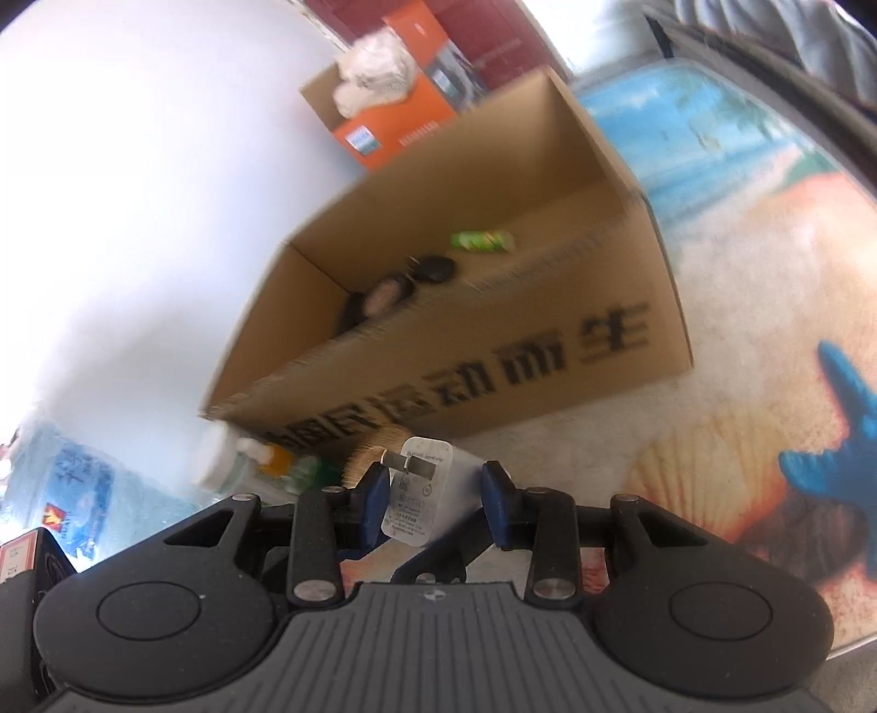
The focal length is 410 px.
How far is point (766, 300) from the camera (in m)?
0.17
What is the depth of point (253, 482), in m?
0.25
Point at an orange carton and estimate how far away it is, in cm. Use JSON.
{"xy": [395, 132], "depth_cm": 116.3}
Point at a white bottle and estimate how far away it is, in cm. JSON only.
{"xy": [217, 461], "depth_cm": 22.9}
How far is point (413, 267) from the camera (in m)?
0.39
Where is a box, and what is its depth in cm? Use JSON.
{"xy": [494, 351], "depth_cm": 17.8}
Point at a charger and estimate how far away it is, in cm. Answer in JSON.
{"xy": [425, 494], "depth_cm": 12.8}
